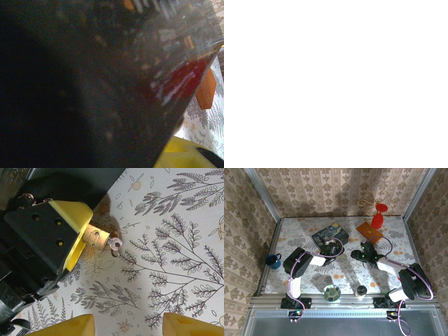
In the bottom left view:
Which is further into the scene, the flowered table near (199, 235) or the key near (115, 242)? Return JSON.
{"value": "key"}
hey which is further back, point (30, 235) or the padlock near (96, 237)
Return JSON.
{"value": "padlock near (96, 237)"}
Measure the straight-line distance from the flowered table near (199, 235) to point (105, 335). Answer in meters. Return JSON.
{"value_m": 0.144}
what is distance of point (65, 281) to the camera
Answer in meters. Return JSON.
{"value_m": 0.257}
Along the viewing direction, how far away is point (105, 335)? Answer in meters. Return JSON.
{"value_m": 0.200}
